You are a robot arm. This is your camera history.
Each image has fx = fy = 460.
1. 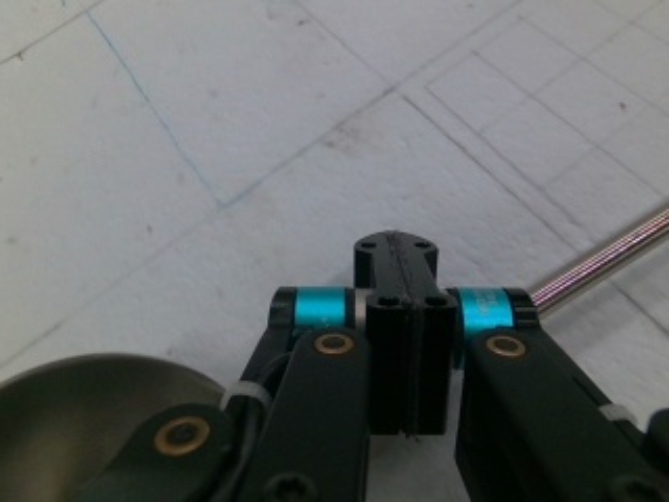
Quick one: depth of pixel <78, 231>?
141 mm.
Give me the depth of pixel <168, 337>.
119 mm.
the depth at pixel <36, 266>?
139 mm.
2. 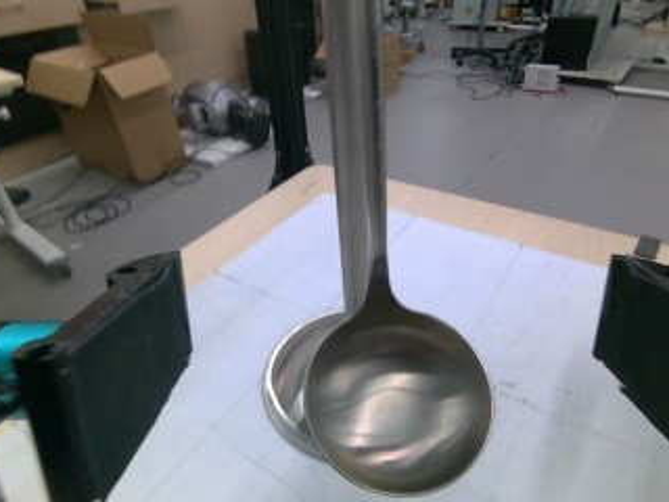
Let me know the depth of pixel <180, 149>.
2238 mm.
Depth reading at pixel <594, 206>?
1753 mm.
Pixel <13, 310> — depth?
1441 mm.
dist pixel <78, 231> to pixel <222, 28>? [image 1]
88 mm.
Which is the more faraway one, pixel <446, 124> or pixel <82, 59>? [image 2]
Pixel <446, 124>.
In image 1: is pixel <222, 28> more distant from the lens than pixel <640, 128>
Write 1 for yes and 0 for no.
1
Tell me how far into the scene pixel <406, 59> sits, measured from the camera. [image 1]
142 mm.
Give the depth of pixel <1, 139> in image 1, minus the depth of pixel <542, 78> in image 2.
-2784 mm.
